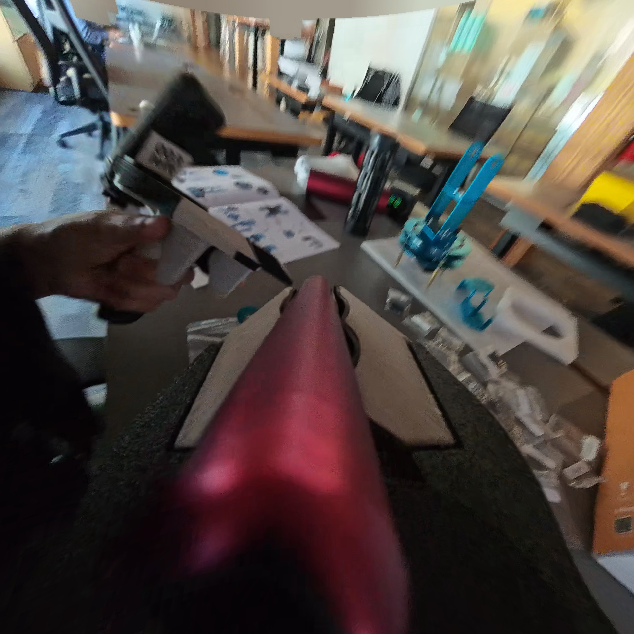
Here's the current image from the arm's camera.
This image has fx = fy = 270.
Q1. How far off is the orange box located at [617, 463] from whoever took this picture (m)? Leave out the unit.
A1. 0.278

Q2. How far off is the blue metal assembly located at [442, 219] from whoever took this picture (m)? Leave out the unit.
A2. 0.439

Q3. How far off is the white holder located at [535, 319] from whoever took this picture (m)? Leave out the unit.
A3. 0.474

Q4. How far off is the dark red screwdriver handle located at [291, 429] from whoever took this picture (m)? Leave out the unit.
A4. 0.049

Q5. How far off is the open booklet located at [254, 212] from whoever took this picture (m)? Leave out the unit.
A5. 0.542

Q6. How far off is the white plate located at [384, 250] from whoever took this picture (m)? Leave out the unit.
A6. 0.539

